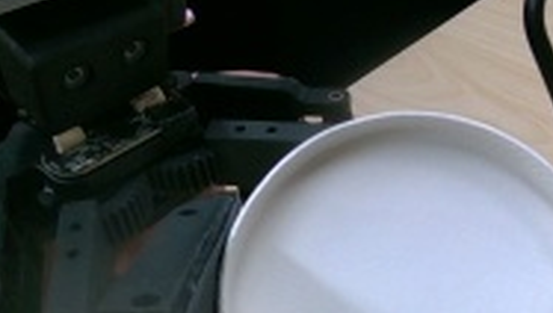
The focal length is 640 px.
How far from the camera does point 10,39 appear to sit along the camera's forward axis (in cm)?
17.4

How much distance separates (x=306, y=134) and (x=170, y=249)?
0.383 feet

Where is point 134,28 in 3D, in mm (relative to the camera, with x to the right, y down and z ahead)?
(-39, -36, 189)

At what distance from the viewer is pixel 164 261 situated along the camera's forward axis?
8.3cm

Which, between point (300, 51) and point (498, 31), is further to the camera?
point (300, 51)

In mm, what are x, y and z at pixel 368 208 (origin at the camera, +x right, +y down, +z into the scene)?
(13, 7, 86)

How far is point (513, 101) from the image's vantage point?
377 mm

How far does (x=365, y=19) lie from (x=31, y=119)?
730 millimetres

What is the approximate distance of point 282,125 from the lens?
0.204 metres

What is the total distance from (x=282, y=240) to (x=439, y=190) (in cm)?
2.3

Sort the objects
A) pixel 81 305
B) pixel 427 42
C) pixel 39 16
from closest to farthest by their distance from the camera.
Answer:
pixel 81 305, pixel 39 16, pixel 427 42

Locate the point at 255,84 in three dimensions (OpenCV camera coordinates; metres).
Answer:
(-0.006, -0.023, 0.214)

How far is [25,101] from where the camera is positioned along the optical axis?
0.614ft

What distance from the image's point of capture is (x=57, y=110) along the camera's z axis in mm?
186

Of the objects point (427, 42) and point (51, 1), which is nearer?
point (51, 1)

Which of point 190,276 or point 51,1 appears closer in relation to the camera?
point 190,276

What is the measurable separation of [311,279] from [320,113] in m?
0.130

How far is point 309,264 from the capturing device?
85 millimetres

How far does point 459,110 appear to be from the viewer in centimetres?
40.2

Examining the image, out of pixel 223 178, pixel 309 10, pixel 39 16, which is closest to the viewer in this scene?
pixel 39 16

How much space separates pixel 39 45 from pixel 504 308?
139 millimetres

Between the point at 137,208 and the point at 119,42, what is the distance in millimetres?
47

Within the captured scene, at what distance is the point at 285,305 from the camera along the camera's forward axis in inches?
3.26
